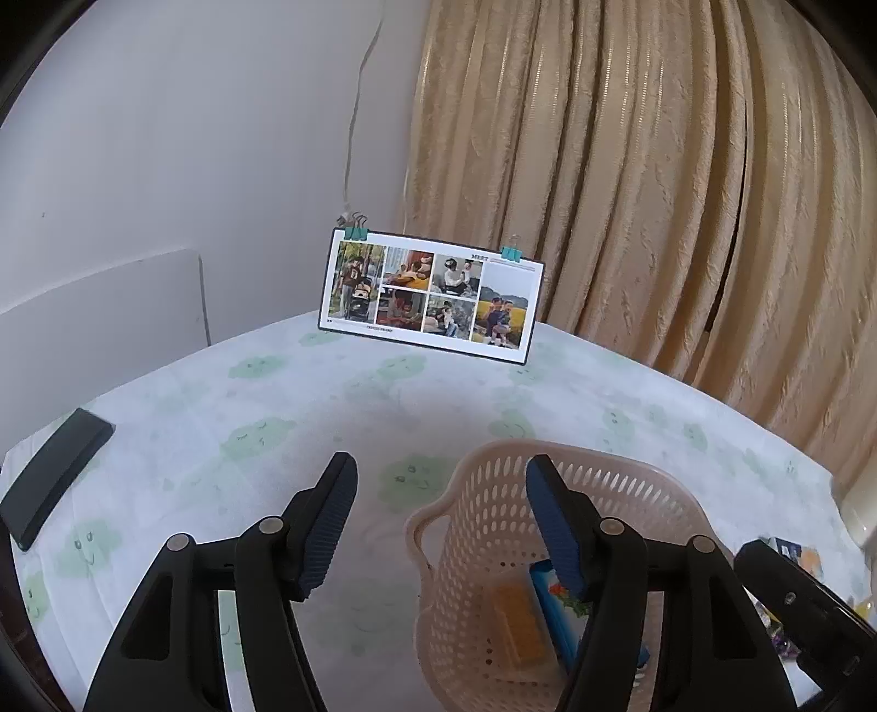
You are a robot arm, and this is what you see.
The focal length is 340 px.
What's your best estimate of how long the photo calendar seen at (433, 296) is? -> The length of the photo calendar seen at (433, 296) is about 0.286 meters.
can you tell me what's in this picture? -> a black gripper is reaching over a light pinkish-beige basket holding a couple of items, with a board of photos, a dark flat object and tan curtains around it.
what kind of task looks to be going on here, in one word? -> sorting
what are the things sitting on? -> a white cloth with green smiley faces
